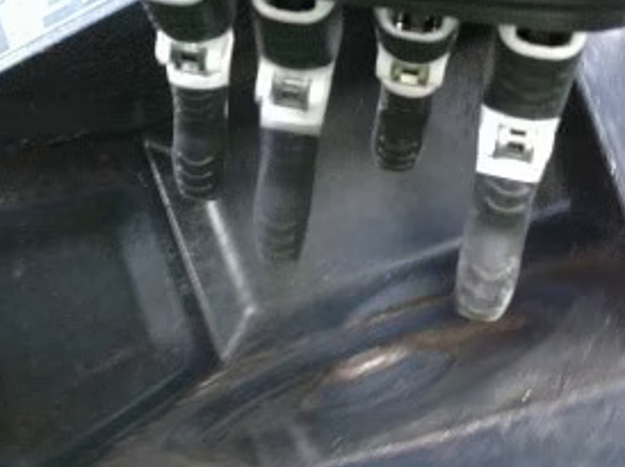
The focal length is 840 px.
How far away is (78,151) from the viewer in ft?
1.690

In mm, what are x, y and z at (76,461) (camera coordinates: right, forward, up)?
(-123, 417, -120)

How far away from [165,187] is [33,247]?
0.153m

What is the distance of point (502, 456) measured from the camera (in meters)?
0.277

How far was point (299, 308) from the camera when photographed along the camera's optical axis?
0.619 m

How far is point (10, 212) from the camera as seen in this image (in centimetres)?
44.8

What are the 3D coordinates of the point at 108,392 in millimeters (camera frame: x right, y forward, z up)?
(-121, 485, -96)

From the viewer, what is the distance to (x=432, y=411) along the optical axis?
31.5cm

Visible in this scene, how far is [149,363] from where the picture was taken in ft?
1.761

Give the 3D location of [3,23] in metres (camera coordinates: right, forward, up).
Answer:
(-0.123, 0.310, 0.081)

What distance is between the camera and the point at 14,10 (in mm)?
307

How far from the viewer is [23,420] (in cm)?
40.5

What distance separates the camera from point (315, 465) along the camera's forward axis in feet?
1.003
